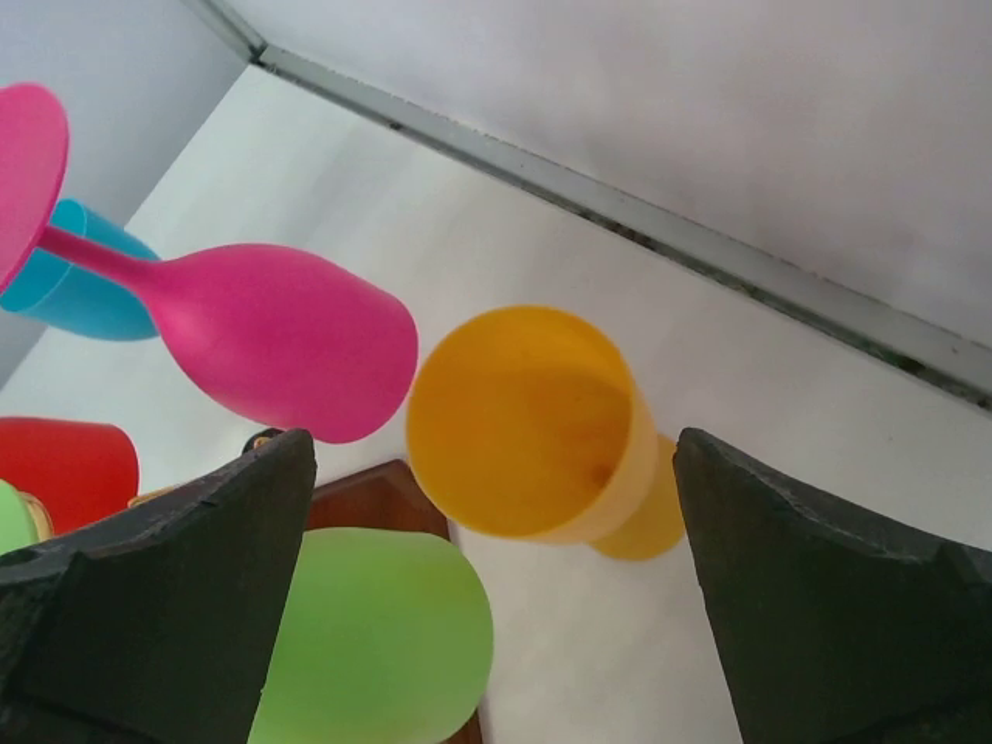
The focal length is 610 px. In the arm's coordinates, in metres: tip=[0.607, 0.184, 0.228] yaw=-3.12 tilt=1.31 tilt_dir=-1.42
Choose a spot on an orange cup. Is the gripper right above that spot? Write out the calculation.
Orange cup: pixel (535, 445)
Where the gripper would land: (662, 538)
Error right in the picture ~ -0.035 m
Error up in the picture ~ 0.032 m
Picture right, in the arm's axes = (cos(yaw), sin(yaw)) = (cos(-3.12), sin(-3.12)) = (-1.000, -0.022)
Picture up, in the arm's axes = (-sin(yaw), cos(yaw)) = (0.022, -1.000)
Move = error right * picture right + error up * picture up = -0.035 * (-1.000, -0.022) + 0.032 * (0.022, -1.000) = (0.036, -0.031) m
Target = tip + move = (0.607, 0.184) + (0.036, -0.031) = (0.643, 0.153) m
Distance to move = sqrt(0.036**2 + (-0.031)**2) = 0.048 m
Lined up (within 0.02 m)? 0.048 >= 0.02, so no
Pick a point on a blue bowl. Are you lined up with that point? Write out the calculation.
Blue bowl: pixel (50, 290)
Where the gripper would land: (662, 538)
Error right in the picture ~ -0.352 m
Error up in the picture ~ 0.159 m
Picture right, in the arm's axes = (cos(yaw), sin(yaw)) = (cos(-3.12), sin(-3.12)) = (-1.000, -0.022)
Picture up, in the arm's axes = (-sin(yaw), cos(yaw)) = (0.022, -1.000)
Move = error right * picture right + error up * picture up = -0.352 * (-1.000, -0.022) + 0.159 * (0.022, -1.000) = (0.355, -0.151) m
Target = tip + move = (0.607, 0.184) + (0.355, -0.151) = (0.962, 0.033) m
Distance to move = sqrt(0.355**2 + (-0.151)**2) = 0.386 m
Lined up (within 0.02 m)? 0.386 >= 0.02, so no
